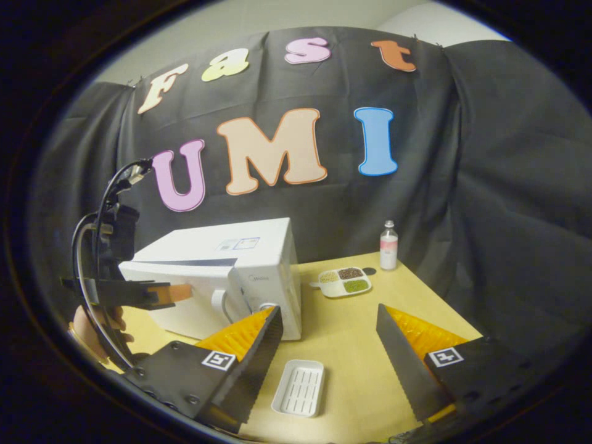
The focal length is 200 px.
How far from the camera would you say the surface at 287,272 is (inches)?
14.6 in or so.
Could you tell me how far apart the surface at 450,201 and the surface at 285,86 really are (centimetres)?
88.4 cm
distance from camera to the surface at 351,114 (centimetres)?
It's 58.4 cm away.
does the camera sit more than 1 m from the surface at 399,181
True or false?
false
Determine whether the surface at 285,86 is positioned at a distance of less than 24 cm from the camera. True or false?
false
